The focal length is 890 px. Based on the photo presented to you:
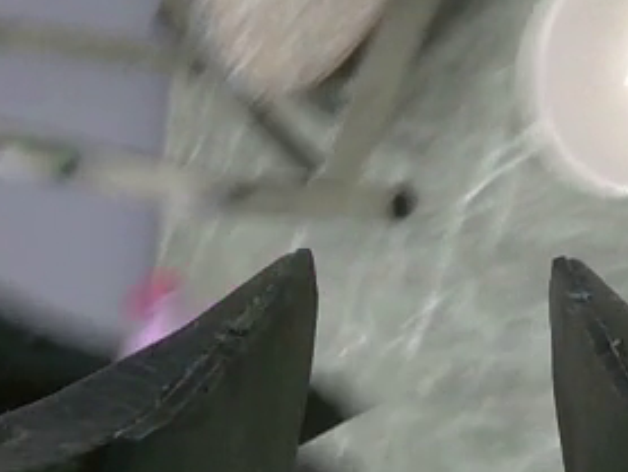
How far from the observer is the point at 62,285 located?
2.558 ft

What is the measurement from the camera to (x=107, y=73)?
778 millimetres

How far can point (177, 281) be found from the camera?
768mm

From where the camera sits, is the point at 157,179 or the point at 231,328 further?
the point at 157,179

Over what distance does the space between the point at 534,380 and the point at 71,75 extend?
18.60 inches

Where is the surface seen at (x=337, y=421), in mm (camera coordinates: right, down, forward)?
(7, 49, 243)

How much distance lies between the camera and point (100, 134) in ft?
2.57

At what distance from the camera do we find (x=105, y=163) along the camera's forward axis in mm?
458

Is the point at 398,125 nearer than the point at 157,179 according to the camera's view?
No

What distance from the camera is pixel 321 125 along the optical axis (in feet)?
1.73

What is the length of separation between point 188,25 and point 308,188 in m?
0.24

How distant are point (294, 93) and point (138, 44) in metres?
0.20

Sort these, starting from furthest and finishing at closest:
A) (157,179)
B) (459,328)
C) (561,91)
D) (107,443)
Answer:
(459,328), (157,179), (561,91), (107,443)

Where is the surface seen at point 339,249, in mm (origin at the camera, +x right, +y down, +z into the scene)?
(19, 9, 609)

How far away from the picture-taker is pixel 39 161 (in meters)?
0.45

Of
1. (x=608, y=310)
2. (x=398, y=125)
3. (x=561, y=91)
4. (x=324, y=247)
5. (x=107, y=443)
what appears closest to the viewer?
(x=107, y=443)

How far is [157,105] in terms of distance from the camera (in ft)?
2.65

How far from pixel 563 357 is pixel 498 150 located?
0.39 m

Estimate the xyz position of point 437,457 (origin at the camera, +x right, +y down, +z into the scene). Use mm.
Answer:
(75, 133, 540)

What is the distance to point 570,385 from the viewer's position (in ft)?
0.38

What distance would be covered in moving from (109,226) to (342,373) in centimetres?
28.7

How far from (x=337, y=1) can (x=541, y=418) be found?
0.894 feet

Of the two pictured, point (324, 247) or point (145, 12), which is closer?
point (324, 247)
